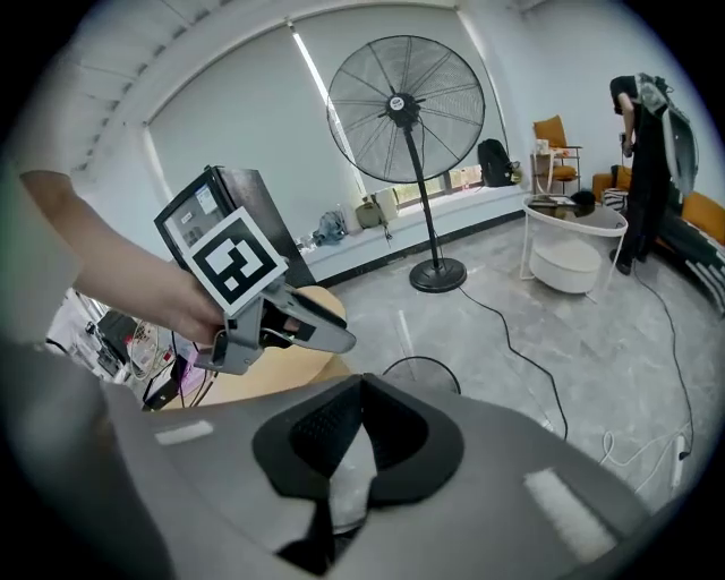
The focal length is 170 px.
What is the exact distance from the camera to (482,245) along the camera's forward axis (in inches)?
50.47

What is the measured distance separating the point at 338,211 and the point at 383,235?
45.4cm

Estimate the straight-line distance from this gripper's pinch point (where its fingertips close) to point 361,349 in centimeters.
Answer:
84.3

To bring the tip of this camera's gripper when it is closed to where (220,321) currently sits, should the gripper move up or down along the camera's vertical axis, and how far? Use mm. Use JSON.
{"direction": "up", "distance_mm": 25}

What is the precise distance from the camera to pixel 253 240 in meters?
0.122

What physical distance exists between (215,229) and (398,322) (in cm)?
95.5

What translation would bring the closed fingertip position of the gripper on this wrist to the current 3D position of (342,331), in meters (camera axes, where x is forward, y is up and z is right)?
(0.090, 0.007, -0.014)

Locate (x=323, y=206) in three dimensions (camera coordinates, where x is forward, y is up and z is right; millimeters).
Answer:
(1430, 765, -333)

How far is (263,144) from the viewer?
1046 mm

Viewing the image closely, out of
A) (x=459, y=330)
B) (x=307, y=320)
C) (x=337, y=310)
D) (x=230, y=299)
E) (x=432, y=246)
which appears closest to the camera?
(x=230, y=299)

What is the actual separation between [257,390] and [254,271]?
0.373 metres

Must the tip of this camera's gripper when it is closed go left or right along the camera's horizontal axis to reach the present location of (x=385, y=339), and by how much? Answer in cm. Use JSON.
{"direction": "right", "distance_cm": 14.3}

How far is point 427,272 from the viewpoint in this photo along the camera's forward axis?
1.179 metres

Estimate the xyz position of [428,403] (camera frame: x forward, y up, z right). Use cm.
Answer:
(6.6, -5.0, 3.0)

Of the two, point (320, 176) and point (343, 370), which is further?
point (320, 176)

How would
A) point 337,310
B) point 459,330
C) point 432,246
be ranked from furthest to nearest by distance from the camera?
point 432,246
point 459,330
point 337,310

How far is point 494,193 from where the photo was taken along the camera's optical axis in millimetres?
1255

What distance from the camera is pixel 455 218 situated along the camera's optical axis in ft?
4.500

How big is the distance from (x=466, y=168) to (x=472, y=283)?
1224 millimetres

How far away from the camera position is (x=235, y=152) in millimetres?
1022

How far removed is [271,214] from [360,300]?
2.663 ft

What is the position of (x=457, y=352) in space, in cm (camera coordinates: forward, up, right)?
(69.5, -27.6, 43.7)

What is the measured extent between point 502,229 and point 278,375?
6.761 ft

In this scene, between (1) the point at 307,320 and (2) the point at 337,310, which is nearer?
(1) the point at 307,320

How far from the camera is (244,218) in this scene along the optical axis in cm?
11.6

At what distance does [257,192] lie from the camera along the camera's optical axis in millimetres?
711

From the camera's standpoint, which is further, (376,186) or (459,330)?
(376,186)
